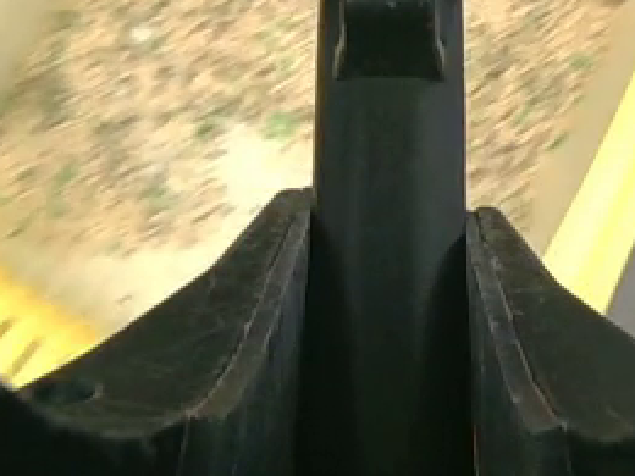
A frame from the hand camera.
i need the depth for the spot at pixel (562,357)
8.7 centimetres.
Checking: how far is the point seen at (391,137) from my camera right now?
13.2 centimetres.
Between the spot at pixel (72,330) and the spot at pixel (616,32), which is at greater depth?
The spot at pixel (616,32).
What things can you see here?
A black gripper-like device, a mottled tan surface and yellow edges
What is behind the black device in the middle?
A blurry, speckled tan and brown surface is behind it.
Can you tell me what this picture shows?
A blurry close view of a dark, gripper-like device in front of a mottled tan and brown surface, with bright yellow edges on both sides.
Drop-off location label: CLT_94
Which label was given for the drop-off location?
CLT_94
